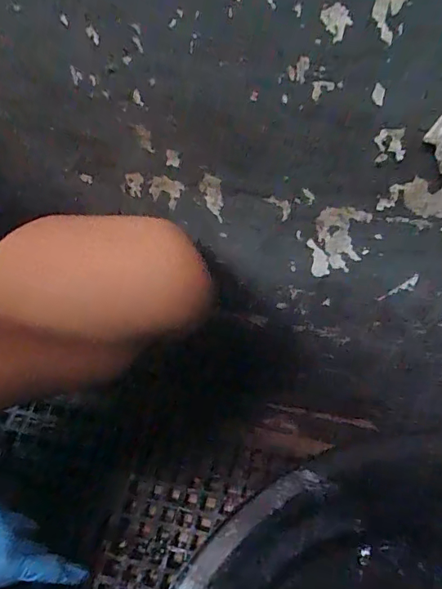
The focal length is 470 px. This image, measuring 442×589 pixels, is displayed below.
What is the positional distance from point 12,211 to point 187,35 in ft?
0.80

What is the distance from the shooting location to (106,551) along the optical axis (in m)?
0.58

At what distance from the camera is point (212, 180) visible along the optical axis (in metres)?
0.37

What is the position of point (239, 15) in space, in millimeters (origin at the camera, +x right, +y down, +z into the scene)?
(10, -154, 272)

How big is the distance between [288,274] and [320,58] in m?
0.20

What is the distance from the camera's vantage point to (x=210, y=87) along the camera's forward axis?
31.1 centimetres

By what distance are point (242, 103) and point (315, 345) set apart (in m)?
0.30

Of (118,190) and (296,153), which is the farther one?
(118,190)

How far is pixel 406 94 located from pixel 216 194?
155 millimetres

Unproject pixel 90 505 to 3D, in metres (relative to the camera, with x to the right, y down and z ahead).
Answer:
(-0.177, 0.286, 0.624)

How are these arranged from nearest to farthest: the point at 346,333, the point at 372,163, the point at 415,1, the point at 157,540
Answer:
the point at 415,1
the point at 372,163
the point at 346,333
the point at 157,540

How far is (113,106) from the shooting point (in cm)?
33.7

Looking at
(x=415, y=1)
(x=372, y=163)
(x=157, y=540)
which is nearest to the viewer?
(x=415, y=1)

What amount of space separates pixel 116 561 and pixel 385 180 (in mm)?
530

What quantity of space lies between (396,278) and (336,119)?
6.63 inches

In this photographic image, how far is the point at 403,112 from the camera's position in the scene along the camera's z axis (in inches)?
11.58

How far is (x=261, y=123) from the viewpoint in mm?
322

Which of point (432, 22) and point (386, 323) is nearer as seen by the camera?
point (432, 22)

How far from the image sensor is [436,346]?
49.0cm

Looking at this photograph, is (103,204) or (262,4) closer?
(262,4)

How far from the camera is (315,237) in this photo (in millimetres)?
399

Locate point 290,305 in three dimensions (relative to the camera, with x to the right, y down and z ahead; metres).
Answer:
(0.072, 0.012, 0.487)

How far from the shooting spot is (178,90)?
31.8 cm
